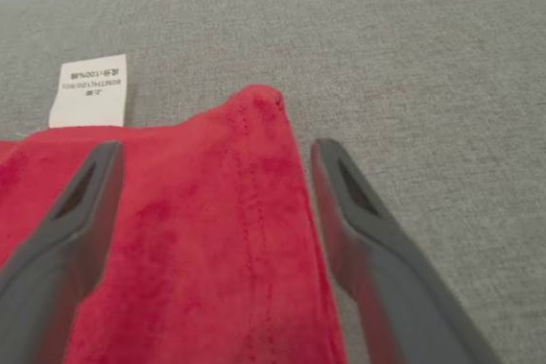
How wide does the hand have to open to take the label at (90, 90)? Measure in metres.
0.028 metres.
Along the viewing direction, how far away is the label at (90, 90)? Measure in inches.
7.1 inches.
